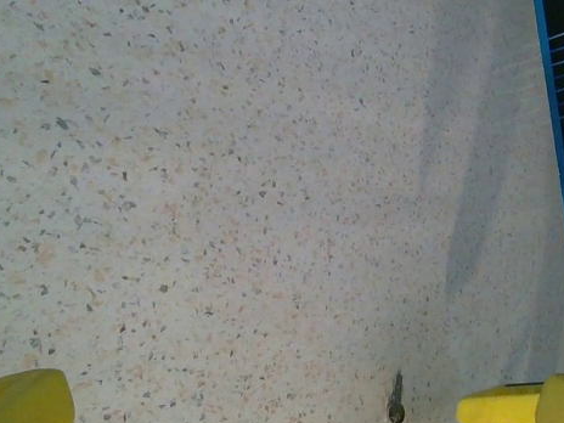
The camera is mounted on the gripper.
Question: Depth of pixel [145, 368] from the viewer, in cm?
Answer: 18.6 cm

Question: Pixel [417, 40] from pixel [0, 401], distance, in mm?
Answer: 369 mm

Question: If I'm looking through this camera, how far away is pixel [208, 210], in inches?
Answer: 8.5 in

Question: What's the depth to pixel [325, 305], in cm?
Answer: 26.0 cm

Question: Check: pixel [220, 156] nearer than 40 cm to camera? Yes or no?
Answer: yes

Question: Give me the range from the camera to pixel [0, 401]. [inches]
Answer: 3.0 in

